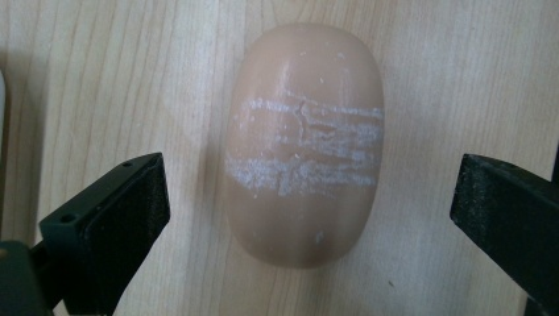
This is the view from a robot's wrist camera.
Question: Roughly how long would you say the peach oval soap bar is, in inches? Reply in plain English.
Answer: I'd guess 3.4 inches.

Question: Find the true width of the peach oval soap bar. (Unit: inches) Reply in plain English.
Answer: 2.1 inches, roughly.

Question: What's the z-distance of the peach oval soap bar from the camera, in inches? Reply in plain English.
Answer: Somewhere near 3.7 inches.

